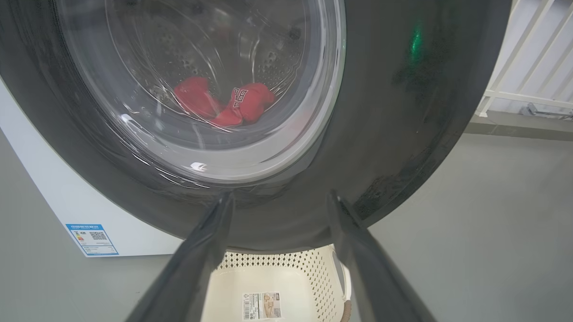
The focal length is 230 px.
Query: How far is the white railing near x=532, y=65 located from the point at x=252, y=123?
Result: 163.1 cm
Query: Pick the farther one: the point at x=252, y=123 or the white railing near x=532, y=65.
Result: the white railing near x=532, y=65
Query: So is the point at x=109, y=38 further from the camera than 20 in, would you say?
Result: no
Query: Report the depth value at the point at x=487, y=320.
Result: 51.4 cm
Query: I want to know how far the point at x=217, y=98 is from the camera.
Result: 41.4 cm
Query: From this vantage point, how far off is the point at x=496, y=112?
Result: 135.8 cm
